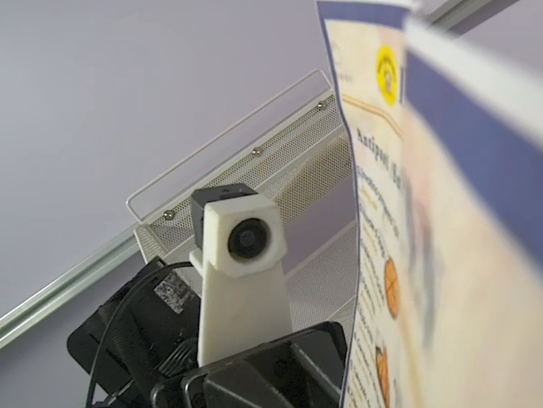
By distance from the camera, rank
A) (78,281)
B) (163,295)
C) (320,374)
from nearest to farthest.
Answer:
(320,374) → (163,295) → (78,281)

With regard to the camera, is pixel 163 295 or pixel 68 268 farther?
pixel 68 268

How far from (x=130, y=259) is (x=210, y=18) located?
32.5cm

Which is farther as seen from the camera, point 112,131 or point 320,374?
point 112,131

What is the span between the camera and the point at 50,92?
2.238 feet

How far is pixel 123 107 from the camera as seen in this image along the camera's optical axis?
0.689m

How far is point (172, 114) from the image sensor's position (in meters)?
0.694

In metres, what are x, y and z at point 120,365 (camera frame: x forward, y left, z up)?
(0.307, 0.086, -0.092)

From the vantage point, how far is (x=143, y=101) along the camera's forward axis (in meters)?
0.691

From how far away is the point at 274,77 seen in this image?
0.704m

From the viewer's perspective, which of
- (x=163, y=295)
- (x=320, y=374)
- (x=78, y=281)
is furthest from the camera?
(x=78, y=281)

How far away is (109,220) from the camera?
69.0 cm

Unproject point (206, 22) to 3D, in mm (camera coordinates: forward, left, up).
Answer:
(695, 79, 232)

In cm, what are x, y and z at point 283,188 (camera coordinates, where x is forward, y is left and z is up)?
(55.7, -2.0, 1.6)

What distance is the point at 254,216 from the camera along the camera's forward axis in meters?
0.225

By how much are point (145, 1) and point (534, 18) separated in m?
0.501

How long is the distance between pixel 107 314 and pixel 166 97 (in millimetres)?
443

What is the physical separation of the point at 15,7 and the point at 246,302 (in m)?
0.584

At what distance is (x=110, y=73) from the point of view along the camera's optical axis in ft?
2.254

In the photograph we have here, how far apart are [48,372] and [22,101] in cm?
32.3

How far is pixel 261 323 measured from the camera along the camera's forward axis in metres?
0.250

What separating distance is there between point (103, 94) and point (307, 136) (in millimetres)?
265

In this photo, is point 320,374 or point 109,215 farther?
point 109,215
